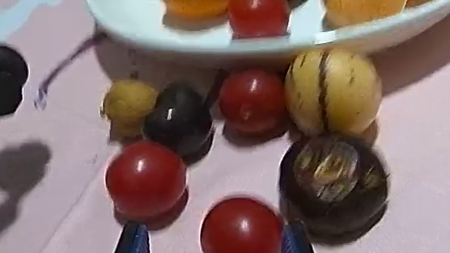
Up or down in the image: which way must the striped yellow fruit @ <332, 90> move to reach the red tomato @ <240, 236>?
a) up
b) down
b
Horizontal direction for moving the striped yellow fruit @ <332, 90> to the red tomato @ <240, 236>? (left/right)
a) right
b) left
b
Is the striped yellow fruit @ <332, 90> narrow enough to fit between fingers that open to 0.83 inches?
a) No
b) Yes
a
